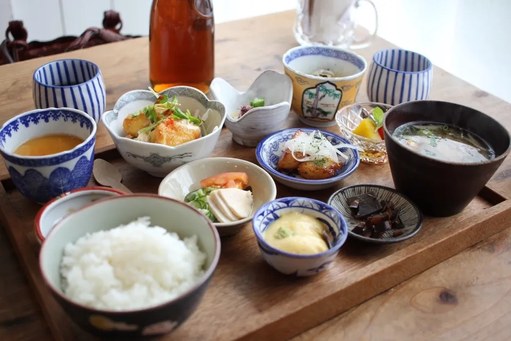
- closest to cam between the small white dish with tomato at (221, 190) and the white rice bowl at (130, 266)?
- The white rice bowl.
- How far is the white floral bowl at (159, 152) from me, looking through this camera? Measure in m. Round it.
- 0.64 meters.
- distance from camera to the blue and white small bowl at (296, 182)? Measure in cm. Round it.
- 65 centimeters.
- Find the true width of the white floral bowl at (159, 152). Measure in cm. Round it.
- 10 centimeters.
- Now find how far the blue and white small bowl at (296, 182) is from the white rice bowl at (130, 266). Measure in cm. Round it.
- 19 centimeters.
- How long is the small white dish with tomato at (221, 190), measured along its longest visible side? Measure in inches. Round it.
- 4 inches.
